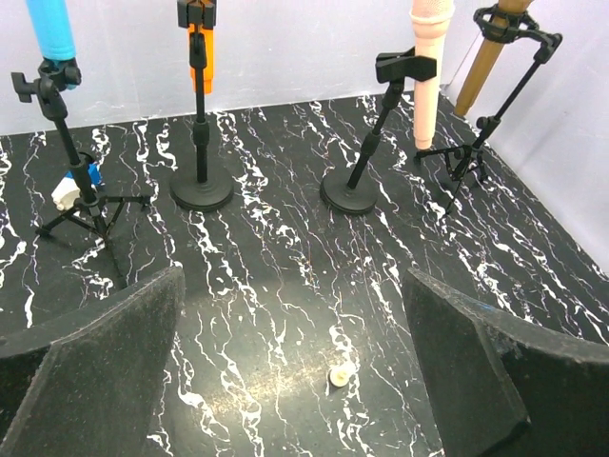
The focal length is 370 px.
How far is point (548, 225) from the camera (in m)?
0.77
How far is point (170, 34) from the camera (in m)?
0.62
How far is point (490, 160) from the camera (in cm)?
85.4
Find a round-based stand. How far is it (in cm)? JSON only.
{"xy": [358, 200], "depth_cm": 69.3}
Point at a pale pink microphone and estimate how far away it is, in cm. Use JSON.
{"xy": [430, 14], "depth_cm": 42.6}
